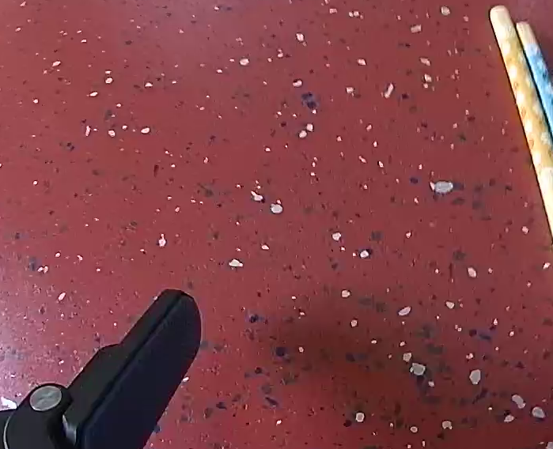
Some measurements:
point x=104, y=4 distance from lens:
21.6 cm
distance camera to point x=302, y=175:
15.4 cm
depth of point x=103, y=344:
14.0 cm
